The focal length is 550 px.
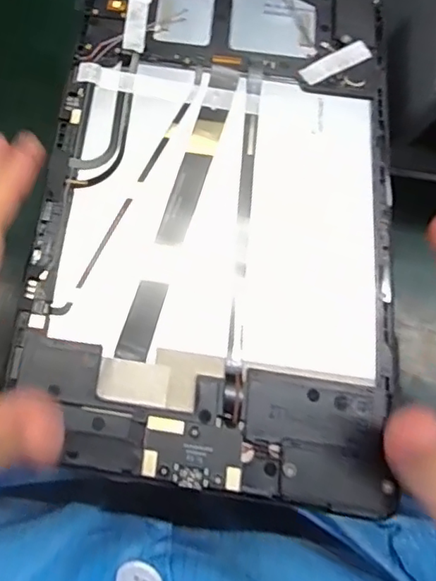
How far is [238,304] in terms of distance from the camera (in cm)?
23.5

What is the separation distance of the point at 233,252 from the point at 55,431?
0.336 ft

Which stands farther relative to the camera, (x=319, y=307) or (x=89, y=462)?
(x=319, y=307)

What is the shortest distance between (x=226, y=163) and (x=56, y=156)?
0.077 meters

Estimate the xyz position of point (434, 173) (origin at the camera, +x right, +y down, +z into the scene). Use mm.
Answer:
(117, -69, 324)

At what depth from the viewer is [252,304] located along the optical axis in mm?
236

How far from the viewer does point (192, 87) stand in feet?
0.816

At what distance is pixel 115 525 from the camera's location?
0.275 meters

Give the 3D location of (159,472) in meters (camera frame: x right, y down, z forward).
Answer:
(-0.024, 0.063, 0.216)

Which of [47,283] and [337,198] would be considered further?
[337,198]

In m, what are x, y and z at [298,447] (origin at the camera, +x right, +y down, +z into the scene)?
(0.027, 0.054, 0.225)

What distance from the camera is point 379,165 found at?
10.11 inches

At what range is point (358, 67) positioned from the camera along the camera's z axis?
261mm

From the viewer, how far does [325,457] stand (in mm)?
226

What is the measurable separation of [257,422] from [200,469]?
27 millimetres

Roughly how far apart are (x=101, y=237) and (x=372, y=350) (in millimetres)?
118

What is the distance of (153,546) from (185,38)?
0.236 m

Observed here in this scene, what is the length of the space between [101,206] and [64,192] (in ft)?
0.056

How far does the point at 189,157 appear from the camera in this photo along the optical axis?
0.241m

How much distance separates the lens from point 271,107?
0.832 feet
